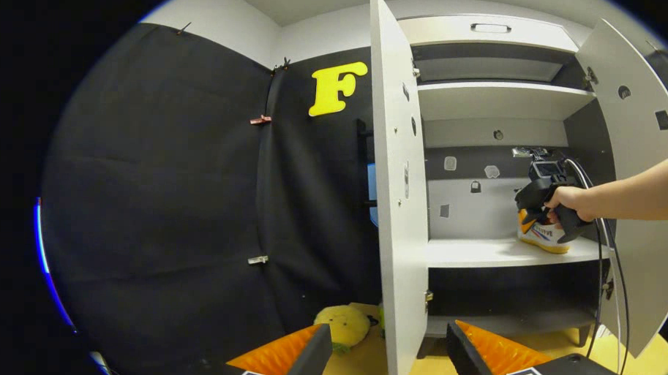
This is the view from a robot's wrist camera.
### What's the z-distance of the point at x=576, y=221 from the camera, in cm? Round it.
21 centimetres

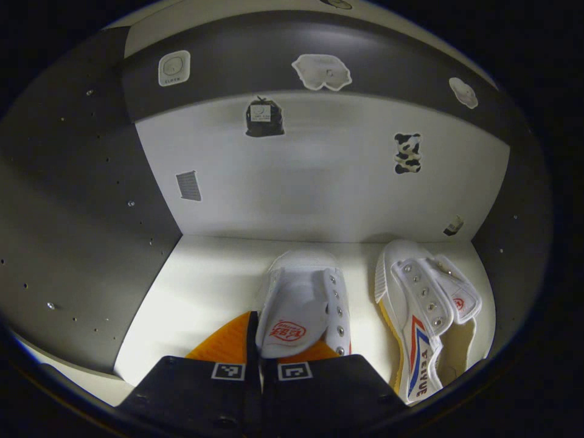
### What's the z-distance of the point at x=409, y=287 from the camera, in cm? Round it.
14 centimetres

